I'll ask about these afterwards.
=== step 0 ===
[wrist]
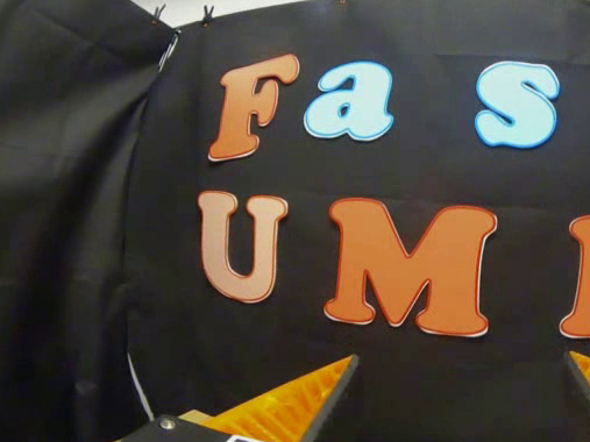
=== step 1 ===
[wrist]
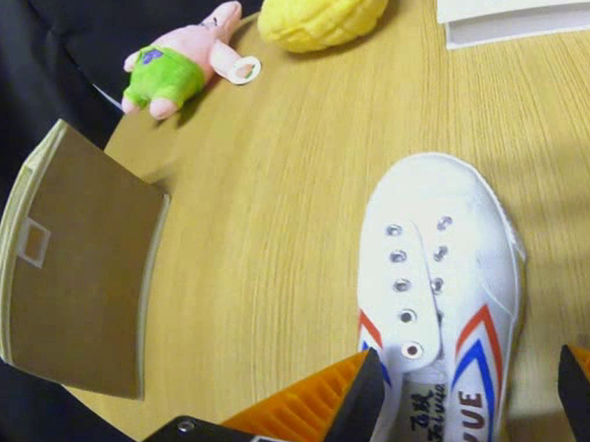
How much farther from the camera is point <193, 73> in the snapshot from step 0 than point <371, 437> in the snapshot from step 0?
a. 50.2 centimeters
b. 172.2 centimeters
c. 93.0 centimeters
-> a.
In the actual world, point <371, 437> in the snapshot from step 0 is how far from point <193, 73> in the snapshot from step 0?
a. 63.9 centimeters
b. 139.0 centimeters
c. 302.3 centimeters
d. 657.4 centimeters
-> b.
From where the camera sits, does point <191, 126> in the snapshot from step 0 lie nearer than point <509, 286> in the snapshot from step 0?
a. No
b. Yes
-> a.
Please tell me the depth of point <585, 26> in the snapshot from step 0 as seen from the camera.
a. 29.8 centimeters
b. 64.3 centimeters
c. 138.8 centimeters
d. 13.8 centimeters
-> b.
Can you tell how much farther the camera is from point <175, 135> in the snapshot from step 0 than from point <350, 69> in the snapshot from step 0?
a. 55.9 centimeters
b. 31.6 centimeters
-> b.
